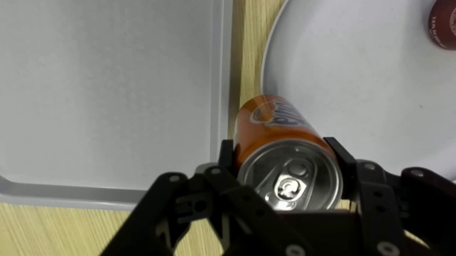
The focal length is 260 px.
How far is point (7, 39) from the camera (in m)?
0.261
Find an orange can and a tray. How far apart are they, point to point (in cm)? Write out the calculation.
Orange can: at (287, 165), depth ~ 13.8 cm
Tray: at (114, 89), depth ~ 27.3 cm
Offset in the image plane ~ 16.3 cm
Depth offset = 27.3 - 13.8 = 13.5 cm
Distance = sqrt(offset in the image plane**2 + depth offset**2) = sqrt(16.3**2 + 13.5**2) = 21.2 cm
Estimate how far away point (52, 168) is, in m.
0.309
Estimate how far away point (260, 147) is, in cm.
13.5
